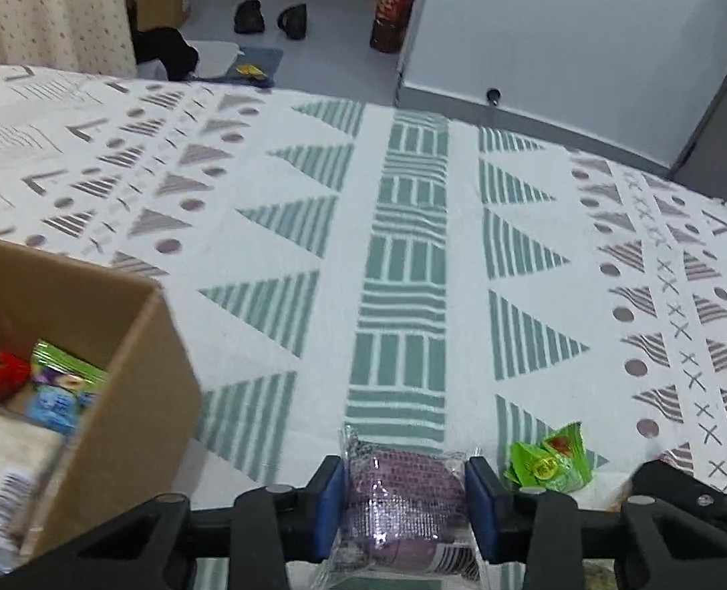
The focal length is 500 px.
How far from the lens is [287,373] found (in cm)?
26.9

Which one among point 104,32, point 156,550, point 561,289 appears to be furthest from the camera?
point 104,32

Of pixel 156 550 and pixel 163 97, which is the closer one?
pixel 156 550

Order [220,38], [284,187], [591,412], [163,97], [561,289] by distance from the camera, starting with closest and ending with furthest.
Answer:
[591,412], [561,289], [284,187], [163,97], [220,38]

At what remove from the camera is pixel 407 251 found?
1.134 feet

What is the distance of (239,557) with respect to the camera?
0.070 meters

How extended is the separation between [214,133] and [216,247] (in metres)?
0.153

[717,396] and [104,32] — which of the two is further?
[104,32]

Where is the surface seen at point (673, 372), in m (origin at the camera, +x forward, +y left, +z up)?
(0.300, -0.219, -0.051)

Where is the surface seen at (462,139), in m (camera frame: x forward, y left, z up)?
(0.453, -0.092, 0.150)

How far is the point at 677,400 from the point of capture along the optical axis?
0.936 ft

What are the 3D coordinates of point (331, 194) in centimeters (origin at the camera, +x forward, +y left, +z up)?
(37.9, 2.6, 7.8)

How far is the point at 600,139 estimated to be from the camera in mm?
1368

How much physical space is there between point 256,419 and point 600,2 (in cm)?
135.9

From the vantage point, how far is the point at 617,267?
362mm

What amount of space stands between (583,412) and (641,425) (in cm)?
4.3

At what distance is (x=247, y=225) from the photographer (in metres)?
0.345

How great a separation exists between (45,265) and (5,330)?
85 millimetres

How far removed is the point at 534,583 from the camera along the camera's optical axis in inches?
2.40

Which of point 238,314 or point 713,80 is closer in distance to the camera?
point 238,314

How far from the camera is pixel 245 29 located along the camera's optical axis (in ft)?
5.464

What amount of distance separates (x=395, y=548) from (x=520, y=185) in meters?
0.368

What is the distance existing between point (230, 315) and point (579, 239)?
275 mm
